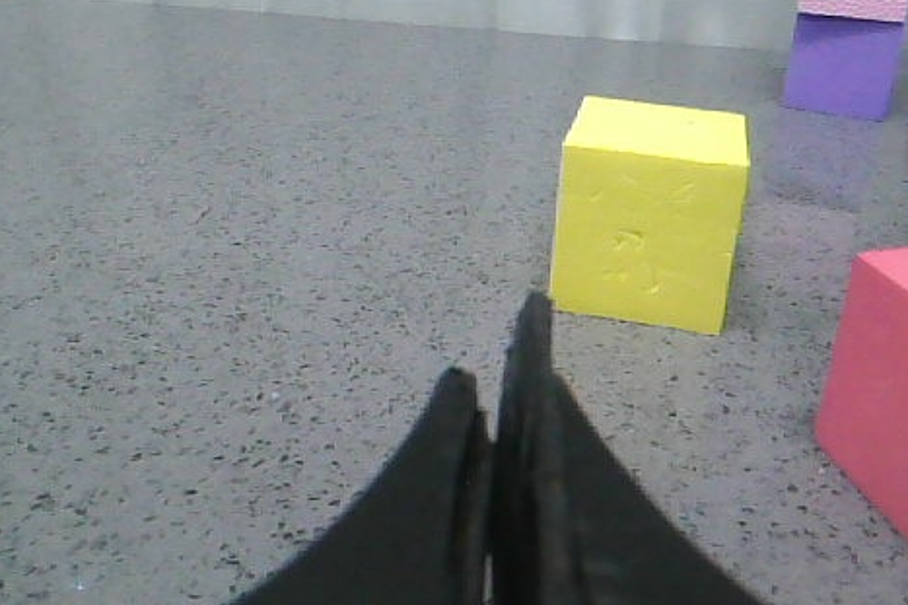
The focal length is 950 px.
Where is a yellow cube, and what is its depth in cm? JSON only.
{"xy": [654, 174], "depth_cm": 30.6}
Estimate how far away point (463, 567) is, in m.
0.09
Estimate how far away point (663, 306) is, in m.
0.32
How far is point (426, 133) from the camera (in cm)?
50.3
